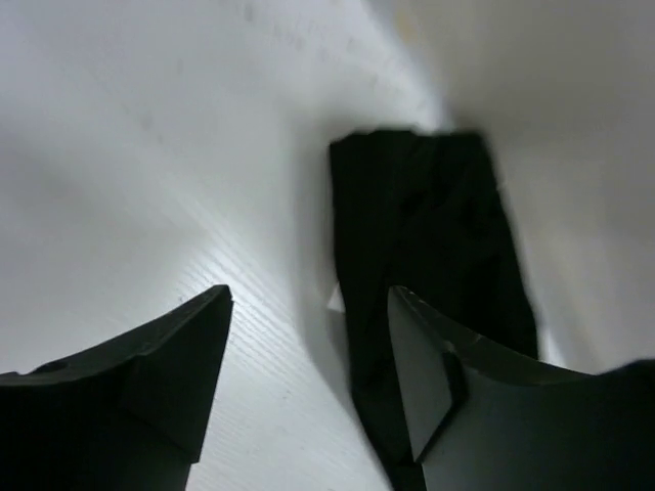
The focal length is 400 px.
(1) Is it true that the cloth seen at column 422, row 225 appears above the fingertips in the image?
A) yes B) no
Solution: A) yes
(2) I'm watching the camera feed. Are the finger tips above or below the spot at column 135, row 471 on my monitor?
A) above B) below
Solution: A) above
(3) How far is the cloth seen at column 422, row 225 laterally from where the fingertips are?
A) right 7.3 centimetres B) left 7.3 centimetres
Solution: A) right 7.3 centimetres
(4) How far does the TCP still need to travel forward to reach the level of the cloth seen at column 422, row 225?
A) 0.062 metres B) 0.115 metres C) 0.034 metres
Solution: B) 0.115 metres
